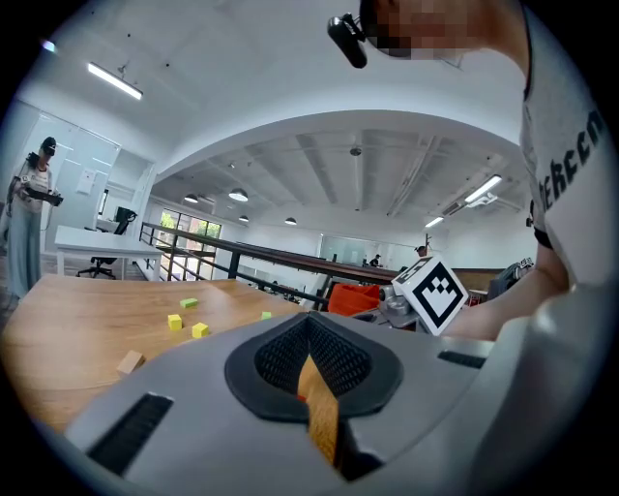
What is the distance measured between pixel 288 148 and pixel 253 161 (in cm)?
110.9

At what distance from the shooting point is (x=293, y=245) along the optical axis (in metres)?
5.962

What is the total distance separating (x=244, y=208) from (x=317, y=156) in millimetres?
4286

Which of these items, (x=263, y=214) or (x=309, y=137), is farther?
(x=263, y=214)

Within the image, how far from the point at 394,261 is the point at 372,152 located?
379.3cm

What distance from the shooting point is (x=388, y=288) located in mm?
179

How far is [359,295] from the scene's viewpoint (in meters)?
0.282

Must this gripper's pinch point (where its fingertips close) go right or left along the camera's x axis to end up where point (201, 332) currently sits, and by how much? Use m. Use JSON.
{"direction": "left", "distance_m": 0.267}

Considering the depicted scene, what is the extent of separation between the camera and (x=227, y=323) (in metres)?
0.391

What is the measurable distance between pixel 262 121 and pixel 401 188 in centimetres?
388.2

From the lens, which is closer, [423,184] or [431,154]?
[431,154]

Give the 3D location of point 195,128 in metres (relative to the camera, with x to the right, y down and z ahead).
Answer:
(-2.069, -2.098, 1.881)

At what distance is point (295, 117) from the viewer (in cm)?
105.4

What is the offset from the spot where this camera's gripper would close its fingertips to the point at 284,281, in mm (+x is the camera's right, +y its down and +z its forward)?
(-937, 1612, 5736)

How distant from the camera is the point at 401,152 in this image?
8.138ft

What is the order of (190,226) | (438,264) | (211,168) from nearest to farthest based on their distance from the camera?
(438,264) → (211,168) → (190,226)

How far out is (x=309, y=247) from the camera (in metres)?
5.780

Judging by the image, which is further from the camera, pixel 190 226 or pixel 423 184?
pixel 190 226

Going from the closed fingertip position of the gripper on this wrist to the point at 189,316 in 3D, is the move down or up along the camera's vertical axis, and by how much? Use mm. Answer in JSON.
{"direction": "down", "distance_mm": 182}

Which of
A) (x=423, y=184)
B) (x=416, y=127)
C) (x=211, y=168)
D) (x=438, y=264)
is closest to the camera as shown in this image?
(x=438, y=264)

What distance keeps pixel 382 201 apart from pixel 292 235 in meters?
3.682

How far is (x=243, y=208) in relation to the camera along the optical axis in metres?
6.154

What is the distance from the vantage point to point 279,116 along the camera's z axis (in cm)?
112.1

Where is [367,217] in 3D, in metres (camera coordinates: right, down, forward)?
(2.268, -0.901, 5.247)

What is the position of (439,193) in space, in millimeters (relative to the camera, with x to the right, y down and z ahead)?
(3678, -1333, 3105)

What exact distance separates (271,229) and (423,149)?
5.837 m

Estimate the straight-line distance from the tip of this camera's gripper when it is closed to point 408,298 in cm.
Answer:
9.2
